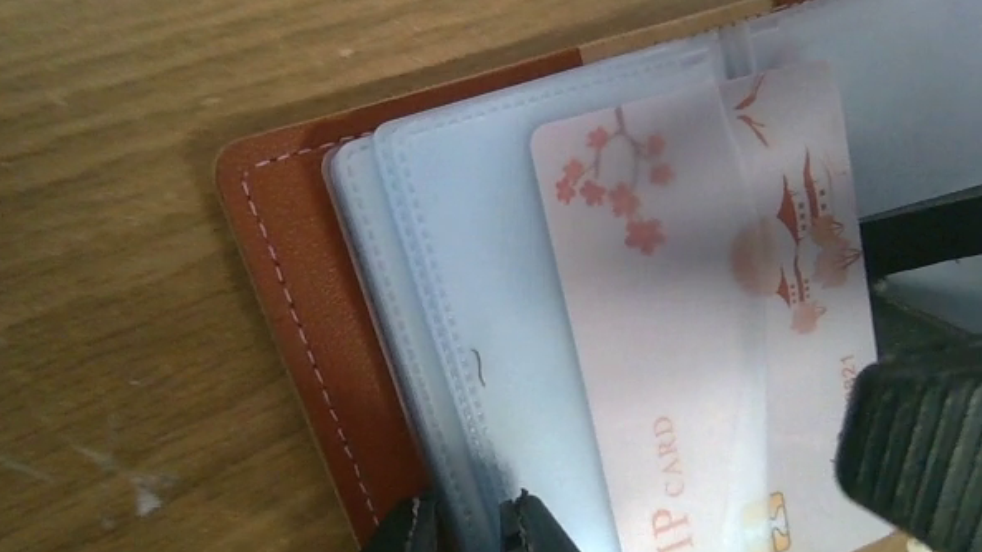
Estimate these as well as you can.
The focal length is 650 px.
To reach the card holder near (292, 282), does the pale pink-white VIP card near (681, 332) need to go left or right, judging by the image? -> left
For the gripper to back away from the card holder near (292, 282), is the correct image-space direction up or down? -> down
